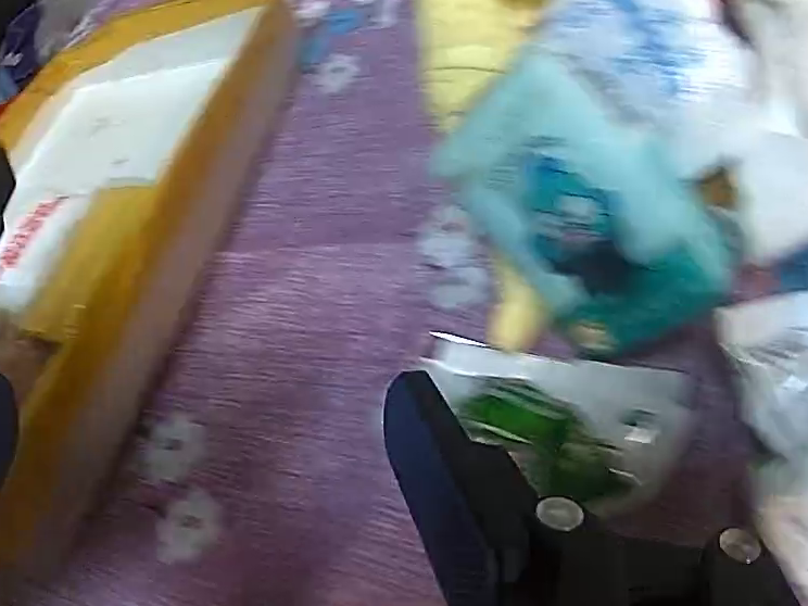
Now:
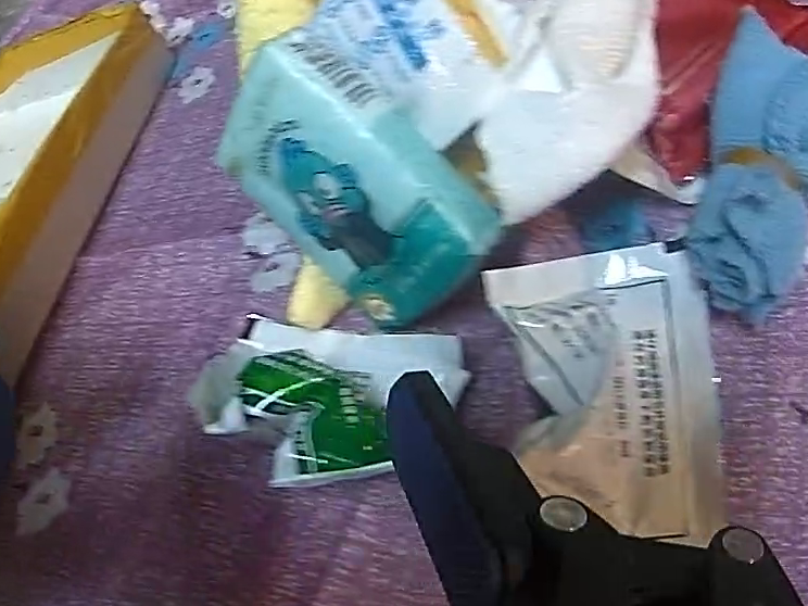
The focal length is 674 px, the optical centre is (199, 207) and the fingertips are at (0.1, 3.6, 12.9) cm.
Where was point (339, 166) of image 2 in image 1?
[595, 191]
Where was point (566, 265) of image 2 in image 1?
[775, 305]
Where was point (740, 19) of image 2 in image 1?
out of view
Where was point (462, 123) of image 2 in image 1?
[711, 156]
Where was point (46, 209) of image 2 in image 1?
[191, 197]
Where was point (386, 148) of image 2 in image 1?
[650, 177]
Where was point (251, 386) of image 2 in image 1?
[478, 418]
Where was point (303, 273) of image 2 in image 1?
[507, 293]
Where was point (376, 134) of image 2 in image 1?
[642, 161]
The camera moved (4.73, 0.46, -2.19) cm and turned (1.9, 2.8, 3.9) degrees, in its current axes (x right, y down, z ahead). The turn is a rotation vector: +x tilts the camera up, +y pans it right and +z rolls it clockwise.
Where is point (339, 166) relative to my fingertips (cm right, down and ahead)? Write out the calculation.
Same point in image 1: (595, 191)
Lens distortion: too large to triangulate
Depth by eye ≈ 15.4 cm
Right of the camera = (x - centre x) * depth / focal length = (339 - 199) * 15.4 / 674 = 3.2 cm
Down from the camera = (y - centre y) * depth / focal length = (166 - 207) * 15.4 / 674 = -0.9 cm
Offset = (right, down, depth) - fingertips = (3.2, -0.9, 15.4) - (0.1, 3.6, 12.9) = (3.1, -4.5, 2.5) cm
Would the fingertips close on that exact spot? no
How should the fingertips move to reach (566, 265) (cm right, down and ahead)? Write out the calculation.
Same point in image 1: (775, 305)
Lens distortion: too large to triangulate
Depth by eye ≈ 14.9 cm
Right of the camera ≈ 9.1 cm
Down from the camera ≈ 1.5 cm
Offset = (right, down, depth) - fingertips = (9.1, 1.5, 14.9) - (0.1, 3.6, 12.9) = (9.0, -2.1, 2.0) cm
Would the fingertips close on that exact spot? no
